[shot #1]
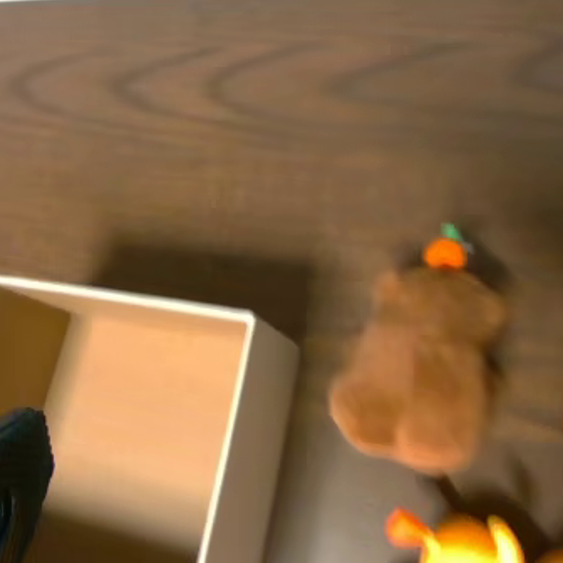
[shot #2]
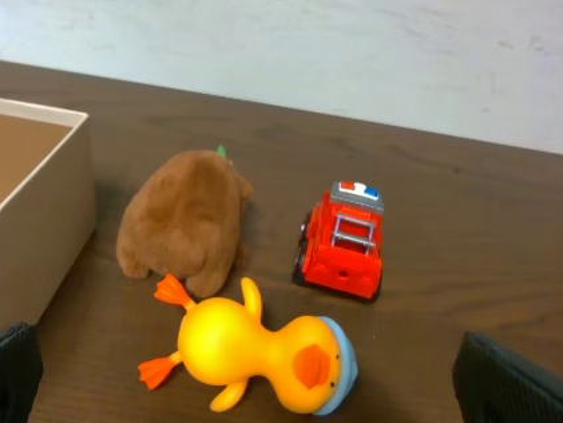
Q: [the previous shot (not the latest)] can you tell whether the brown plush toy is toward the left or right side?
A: right
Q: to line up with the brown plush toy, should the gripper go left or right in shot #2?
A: left
